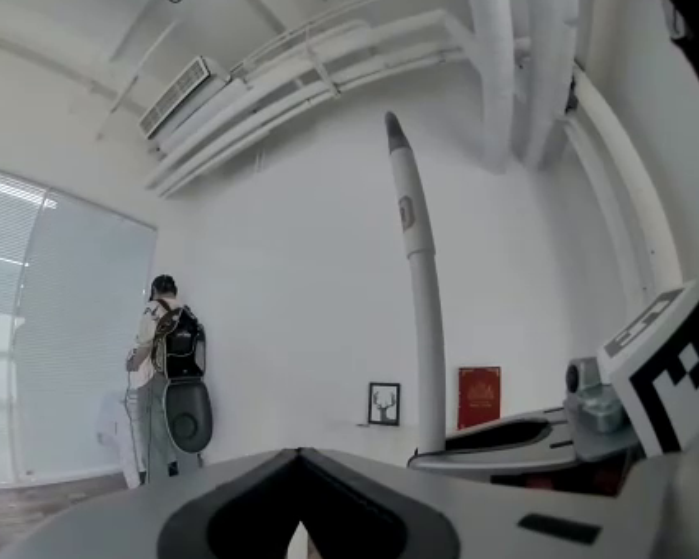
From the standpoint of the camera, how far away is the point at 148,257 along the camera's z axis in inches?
76.82

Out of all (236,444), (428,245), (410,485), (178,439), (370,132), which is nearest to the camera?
(410,485)

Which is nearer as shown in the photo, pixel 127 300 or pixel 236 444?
pixel 236 444

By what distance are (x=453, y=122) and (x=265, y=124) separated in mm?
1283

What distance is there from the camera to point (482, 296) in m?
1.11

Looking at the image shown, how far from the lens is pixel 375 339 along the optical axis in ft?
4.04

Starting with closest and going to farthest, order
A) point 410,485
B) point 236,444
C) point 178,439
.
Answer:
point 410,485 → point 178,439 → point 236,444

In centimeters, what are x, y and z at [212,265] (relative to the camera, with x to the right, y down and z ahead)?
(-114.4, -15.0, 191.2)

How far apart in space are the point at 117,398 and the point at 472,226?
110.40 inches

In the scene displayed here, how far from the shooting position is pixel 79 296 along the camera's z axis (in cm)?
126.5

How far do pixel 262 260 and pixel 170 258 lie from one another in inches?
51.45

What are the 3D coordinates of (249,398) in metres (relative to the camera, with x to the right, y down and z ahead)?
(-0.637, 0.778, 1.403)

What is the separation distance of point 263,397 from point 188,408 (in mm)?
475

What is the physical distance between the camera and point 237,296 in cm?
169.2

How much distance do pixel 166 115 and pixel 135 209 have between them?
0.98 m

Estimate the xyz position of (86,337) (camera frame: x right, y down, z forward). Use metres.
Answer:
(-2.060, 0.389, 1.246)

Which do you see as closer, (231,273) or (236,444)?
(236,444)

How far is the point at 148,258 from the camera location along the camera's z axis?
1.95 metres

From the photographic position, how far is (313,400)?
124.8 cm

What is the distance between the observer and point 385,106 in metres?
1.66

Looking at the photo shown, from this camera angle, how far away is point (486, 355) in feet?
3.38

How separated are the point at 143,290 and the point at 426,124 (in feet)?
8.66

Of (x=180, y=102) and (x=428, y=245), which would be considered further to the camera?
(x=180, y=102)
